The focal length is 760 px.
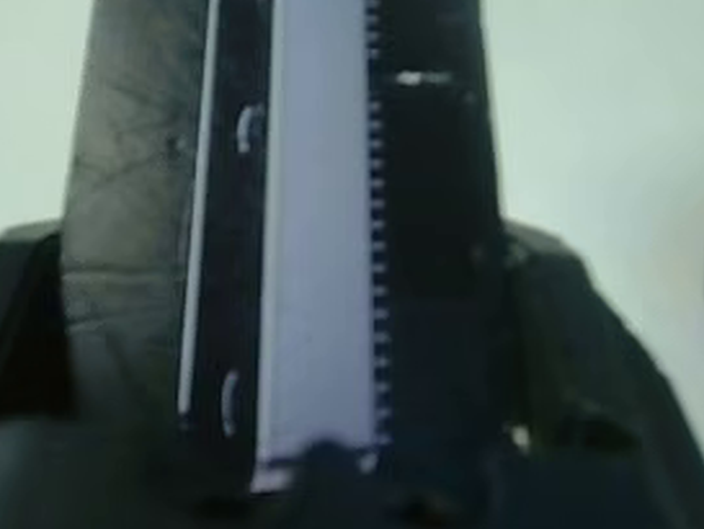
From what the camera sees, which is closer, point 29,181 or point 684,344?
point 684,344

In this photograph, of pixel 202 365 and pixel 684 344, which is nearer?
pixel 202 365

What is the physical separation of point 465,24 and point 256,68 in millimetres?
29

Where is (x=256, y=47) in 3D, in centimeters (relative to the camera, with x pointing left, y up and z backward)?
(1.3, 2.9, -10.3)

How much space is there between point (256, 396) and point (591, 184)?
155 millimetres

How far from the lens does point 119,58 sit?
0.332 ft

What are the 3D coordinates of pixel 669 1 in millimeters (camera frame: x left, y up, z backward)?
(-92, 77, -238)

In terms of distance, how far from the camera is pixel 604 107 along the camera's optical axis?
226 mm

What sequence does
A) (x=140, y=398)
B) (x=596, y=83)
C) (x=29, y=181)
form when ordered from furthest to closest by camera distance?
(x=29, y=181)
(x=596, y=83)
(x=140, y=398)

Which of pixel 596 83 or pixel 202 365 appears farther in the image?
pixel 596 83

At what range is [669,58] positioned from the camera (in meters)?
0.23

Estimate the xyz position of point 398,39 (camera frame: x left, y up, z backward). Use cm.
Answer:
(-0.6, 3.0, -10.4)

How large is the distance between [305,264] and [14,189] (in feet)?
0.83

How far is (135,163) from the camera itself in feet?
0.31

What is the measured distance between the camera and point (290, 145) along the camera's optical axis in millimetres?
96

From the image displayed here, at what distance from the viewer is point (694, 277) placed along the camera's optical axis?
191 millimetres

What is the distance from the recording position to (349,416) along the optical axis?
0.269ft

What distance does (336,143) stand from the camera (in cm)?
9.7

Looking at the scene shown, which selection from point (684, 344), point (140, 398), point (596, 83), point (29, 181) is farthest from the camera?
point (29, 181)

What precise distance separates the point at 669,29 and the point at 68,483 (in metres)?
0.23

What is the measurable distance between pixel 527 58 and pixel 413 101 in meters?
0.16

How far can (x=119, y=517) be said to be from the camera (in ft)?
0.16

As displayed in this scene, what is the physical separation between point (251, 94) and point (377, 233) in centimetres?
2.6
